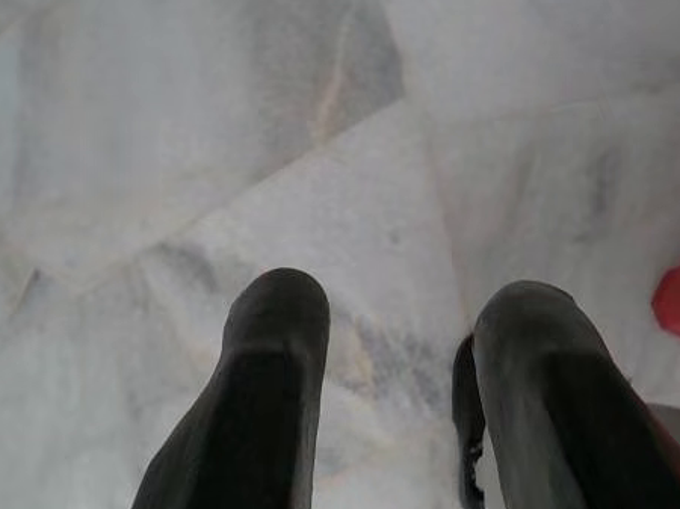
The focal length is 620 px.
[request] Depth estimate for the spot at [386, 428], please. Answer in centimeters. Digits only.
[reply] 65.6
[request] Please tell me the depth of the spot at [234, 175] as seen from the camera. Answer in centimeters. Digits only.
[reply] 71.7
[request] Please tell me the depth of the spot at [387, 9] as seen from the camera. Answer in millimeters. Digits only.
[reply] 708
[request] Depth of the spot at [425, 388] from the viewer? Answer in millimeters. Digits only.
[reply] 654
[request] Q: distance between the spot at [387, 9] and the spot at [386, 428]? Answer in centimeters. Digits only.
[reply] 46.9
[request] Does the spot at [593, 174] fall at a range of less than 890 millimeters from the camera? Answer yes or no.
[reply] yes
